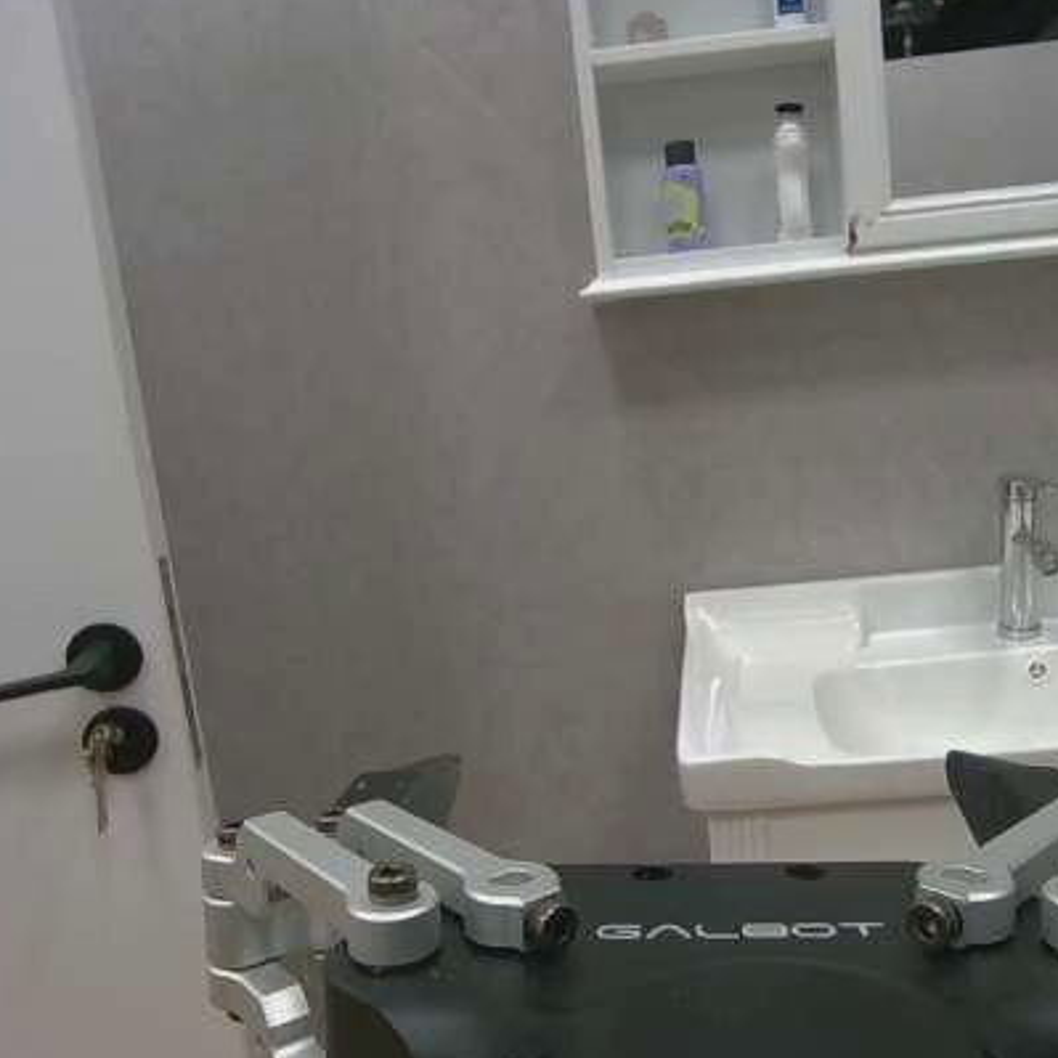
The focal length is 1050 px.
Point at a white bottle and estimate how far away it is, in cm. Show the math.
Pixel: (791, 149)
Edges: (787, 104), (795, 239)
Apparent size = √((795 - 787)² + (239 - 104)²) = 135 px
Real size ≈ 1.6 cm
Depth = focal length · real size / apparent size = 1050 · 1.6 / 135 = 12.4 cm
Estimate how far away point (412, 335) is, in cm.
12.8
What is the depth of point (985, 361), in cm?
12.8
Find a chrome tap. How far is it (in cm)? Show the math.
Pixel: (1027, 552)
Edges: (1029, 637), (1032, 478)
Apparent size = √((1032 - 1029)² + (637 - 478)²) = 159 px
Real size ≈ 1.9 cm
Depth = focal length · real size / apparent size = 1050 · 1.9 / 159 = 12.5 cm
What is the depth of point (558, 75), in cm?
12.2
